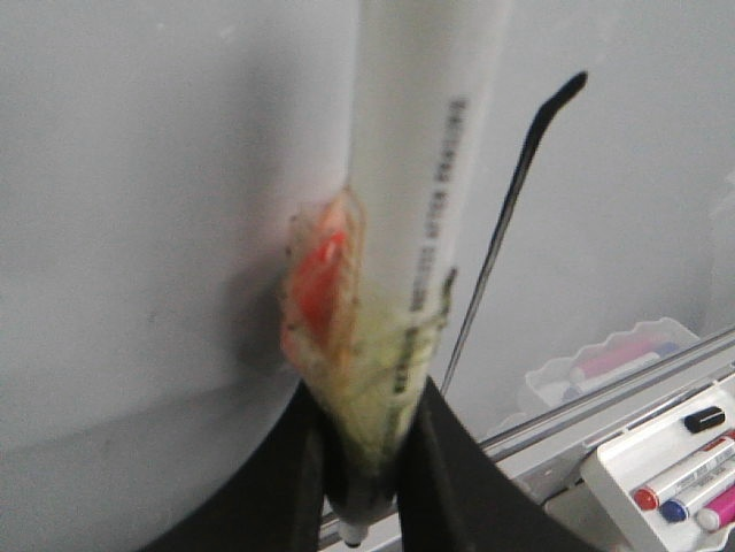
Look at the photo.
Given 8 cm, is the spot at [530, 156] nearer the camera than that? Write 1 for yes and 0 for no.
0
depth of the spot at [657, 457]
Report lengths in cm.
Around 43.2 cm
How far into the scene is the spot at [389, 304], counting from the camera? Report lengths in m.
Around 0.082 m
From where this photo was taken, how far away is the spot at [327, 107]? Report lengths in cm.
Around 8.1 cm
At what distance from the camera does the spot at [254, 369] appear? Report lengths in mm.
Around 116 mm
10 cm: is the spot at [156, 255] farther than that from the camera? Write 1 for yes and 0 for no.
0
